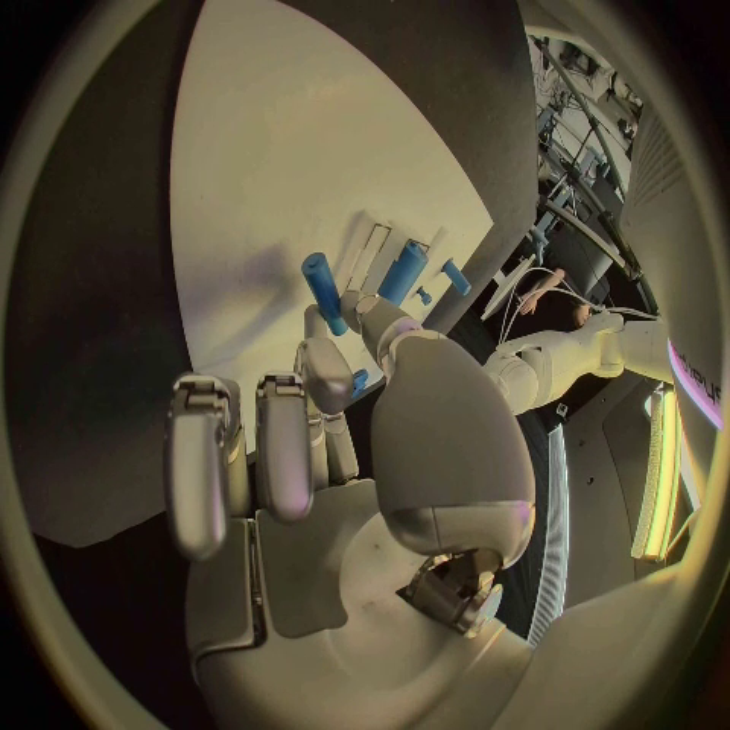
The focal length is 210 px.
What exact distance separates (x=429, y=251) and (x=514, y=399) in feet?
0.86

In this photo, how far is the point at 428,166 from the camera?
12.3cm

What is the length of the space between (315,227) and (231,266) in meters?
0.05

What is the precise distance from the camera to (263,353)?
0.530 ft

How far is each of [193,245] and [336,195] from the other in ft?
0.26

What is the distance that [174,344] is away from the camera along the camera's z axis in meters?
0.10

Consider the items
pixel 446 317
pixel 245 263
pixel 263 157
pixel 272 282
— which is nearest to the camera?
pixel 263 157

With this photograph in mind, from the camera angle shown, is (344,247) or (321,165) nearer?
(321,165)

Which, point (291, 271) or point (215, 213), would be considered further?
point (291, 271)

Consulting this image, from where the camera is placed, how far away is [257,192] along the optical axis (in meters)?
0.08

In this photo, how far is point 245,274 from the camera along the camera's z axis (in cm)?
10.2

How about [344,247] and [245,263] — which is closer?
[245,263]

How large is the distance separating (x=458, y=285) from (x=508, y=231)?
28.9 centimetres

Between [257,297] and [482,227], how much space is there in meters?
0.32

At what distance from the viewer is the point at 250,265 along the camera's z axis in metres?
0.10

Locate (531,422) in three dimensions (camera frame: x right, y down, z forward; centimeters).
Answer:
(199.4, 54.7, 185.9)

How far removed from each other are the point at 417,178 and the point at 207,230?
0.459ft

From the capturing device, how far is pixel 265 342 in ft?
0.51

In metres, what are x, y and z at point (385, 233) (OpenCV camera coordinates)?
(0.019, -0.074, 0.136)

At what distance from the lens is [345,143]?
0.274ft

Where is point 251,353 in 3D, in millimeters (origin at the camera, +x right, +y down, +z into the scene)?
(-86, -6, 151)

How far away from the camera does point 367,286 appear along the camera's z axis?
0.555 ft

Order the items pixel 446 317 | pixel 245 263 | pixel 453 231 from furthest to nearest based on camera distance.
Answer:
pixel 446 317 → pixel 453 231 → pixel 245 263
